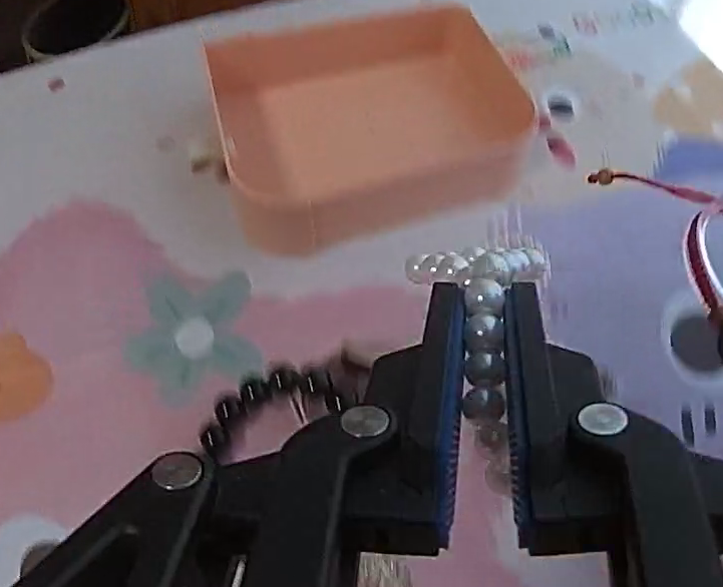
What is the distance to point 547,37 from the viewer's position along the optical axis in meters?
0.43

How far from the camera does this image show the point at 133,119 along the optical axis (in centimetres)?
38.1

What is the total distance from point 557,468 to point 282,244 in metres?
0.27

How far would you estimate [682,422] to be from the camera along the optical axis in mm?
289

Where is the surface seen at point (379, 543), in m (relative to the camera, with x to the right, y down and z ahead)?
(0.001, 0.032, 0.073)

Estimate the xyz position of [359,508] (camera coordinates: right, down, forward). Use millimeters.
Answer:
(-1, 27, 74)

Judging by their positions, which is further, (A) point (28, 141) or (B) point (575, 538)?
(A) point (28, 141)

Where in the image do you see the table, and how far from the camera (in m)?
(100, 265), 0.332 m

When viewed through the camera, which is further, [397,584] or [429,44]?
[429,44]

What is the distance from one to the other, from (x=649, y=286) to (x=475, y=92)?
173mm

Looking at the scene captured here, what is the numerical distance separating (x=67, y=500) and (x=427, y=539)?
0.870 ft

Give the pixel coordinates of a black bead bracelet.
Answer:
(271,393)

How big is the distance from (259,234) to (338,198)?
0.05 metres

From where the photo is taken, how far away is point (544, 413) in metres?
0.08

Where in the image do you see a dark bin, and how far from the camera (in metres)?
[75,20], 1.075 metres

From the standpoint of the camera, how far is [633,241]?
342 millimetres

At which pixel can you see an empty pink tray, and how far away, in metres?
(363,123), 0.381 metres

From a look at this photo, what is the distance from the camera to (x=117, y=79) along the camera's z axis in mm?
397

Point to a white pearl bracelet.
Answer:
(484, 333)

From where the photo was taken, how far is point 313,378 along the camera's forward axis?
27.8 cm

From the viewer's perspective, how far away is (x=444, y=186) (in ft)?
1.07

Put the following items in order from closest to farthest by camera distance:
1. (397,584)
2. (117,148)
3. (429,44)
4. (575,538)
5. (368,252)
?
(575,538)
(397,584)
(368,252)
(117,148)
(429,44)
